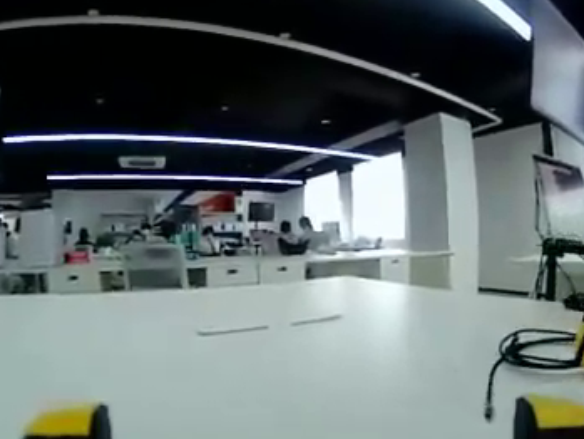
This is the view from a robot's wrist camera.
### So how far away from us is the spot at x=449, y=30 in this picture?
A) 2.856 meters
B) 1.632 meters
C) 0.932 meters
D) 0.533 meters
A

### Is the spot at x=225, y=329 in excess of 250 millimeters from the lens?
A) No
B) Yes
B

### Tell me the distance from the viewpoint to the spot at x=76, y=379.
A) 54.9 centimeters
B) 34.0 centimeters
B

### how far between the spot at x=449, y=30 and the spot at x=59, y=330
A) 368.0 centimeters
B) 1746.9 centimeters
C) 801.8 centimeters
A

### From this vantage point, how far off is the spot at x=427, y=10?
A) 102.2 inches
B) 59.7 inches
A

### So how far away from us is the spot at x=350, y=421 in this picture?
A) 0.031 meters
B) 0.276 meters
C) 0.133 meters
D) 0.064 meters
B

